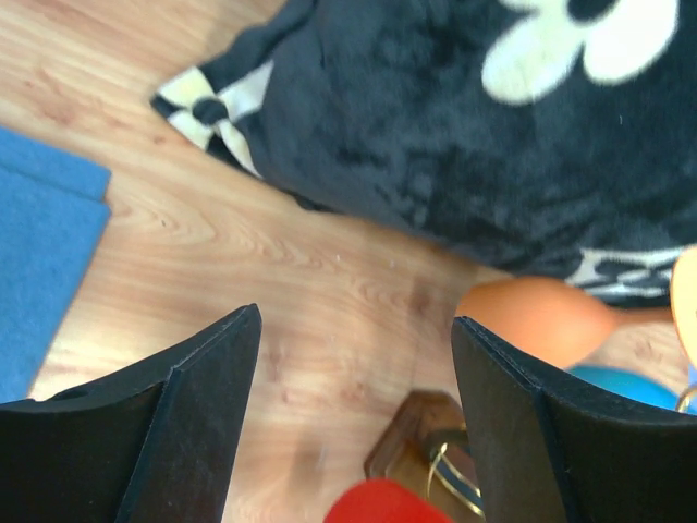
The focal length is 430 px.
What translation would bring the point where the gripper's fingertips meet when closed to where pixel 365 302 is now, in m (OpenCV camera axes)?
(0.011, 0.019, 0.280)

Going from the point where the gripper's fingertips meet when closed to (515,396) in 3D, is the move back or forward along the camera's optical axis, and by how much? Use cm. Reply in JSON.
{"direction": "back", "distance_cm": 6.1}

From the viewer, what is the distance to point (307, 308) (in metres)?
0.40

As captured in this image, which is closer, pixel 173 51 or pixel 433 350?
pixel 173 51

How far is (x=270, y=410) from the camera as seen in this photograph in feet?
1.20

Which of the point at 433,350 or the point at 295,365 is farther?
the point at 433,350

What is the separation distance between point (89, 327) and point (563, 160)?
346 millimetres

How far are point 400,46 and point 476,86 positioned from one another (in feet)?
0.17

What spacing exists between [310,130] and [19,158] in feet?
0.65

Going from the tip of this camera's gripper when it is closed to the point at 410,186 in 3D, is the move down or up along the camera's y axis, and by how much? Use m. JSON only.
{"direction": "up", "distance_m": 0.074}

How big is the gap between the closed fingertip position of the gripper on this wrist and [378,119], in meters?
0.17

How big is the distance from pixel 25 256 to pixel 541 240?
1.216 feet

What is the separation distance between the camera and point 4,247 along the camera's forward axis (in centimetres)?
27.2

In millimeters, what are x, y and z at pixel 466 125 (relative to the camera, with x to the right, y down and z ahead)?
(68, -85, 260)

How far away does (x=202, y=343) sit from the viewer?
10.6 centimetres

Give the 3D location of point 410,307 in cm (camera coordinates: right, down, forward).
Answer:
(5.9, 4.5, 45.8)

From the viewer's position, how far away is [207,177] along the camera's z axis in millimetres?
363

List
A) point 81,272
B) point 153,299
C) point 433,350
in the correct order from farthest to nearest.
point 433,350
point 153,299
point 81,272

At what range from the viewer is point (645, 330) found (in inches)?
27.81

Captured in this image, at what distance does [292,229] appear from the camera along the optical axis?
398 millimetres

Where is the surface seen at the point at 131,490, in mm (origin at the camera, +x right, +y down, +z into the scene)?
(-37, 37, 69)

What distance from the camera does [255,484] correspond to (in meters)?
0.35

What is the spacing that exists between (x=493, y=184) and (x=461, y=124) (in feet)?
0.17

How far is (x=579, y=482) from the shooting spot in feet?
0.21

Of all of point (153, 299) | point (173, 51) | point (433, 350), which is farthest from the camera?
point (433, 350)

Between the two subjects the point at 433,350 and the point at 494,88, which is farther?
the point at 433,350
